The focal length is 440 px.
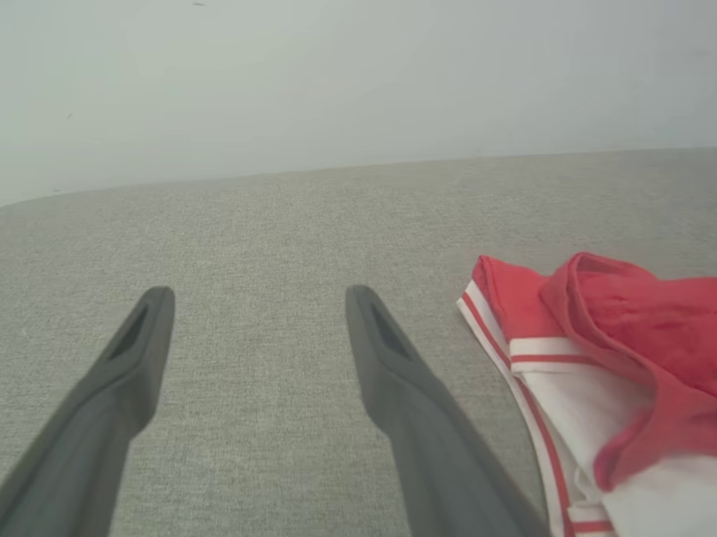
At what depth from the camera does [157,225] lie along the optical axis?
358mm

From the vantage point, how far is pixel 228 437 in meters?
0.200

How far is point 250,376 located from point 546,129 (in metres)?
0.606

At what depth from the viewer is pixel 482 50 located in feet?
1.946

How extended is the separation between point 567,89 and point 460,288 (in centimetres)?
48.8

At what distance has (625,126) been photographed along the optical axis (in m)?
0.686

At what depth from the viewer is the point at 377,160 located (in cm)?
65.5

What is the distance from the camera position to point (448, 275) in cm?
29.9

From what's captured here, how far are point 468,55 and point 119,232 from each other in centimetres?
49.2

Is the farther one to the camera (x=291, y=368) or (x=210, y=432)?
(x=291, y=368)

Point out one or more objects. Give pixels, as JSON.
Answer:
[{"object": "garment", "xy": [685, 361]}]

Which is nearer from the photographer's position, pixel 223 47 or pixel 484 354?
pixel 484 354

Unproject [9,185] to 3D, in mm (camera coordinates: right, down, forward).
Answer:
(-543, -132, 592)

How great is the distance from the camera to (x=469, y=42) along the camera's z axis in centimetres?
58.5

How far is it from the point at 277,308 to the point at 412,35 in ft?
1.490

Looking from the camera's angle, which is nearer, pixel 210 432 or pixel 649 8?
pixel 210 432

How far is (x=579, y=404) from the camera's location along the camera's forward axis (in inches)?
8.56

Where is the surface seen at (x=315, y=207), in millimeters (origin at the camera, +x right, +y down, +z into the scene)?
(-37, -55, 385)
